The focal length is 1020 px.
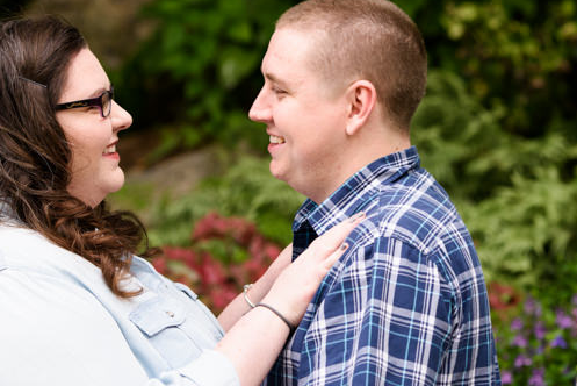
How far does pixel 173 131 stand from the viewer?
716cm

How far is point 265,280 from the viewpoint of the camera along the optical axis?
2.48 m

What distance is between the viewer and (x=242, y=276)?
15.2 ft

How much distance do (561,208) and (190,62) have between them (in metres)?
2.71

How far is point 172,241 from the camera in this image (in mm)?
5278

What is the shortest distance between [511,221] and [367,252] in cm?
331

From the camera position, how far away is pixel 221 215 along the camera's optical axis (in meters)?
5.43

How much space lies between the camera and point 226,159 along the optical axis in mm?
6261

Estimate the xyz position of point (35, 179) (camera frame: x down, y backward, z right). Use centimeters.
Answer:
(-3, -212, -52)

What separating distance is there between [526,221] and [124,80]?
10.8ft

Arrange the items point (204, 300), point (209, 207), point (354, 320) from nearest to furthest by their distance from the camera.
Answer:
point (354, 320) → point (204, 300) → point (209, 207)

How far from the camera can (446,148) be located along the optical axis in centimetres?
539

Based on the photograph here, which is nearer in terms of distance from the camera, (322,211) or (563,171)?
(322,211)

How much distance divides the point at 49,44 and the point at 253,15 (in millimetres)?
4550

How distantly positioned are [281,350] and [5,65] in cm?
81

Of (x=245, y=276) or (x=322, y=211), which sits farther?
(x=245, y=276)

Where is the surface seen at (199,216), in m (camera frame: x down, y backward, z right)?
(0.13, -5.52, -0.48)

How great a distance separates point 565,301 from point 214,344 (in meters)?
2.60

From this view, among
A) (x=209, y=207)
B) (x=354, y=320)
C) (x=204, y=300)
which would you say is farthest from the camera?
(x=209, y=207)

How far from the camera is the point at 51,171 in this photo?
2145 mm

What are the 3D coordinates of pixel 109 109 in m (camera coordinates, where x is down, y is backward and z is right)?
(-0.18, -2.23, -0.39)

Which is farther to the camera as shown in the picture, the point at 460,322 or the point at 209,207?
the point at 209,207

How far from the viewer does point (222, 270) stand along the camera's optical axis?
464cm
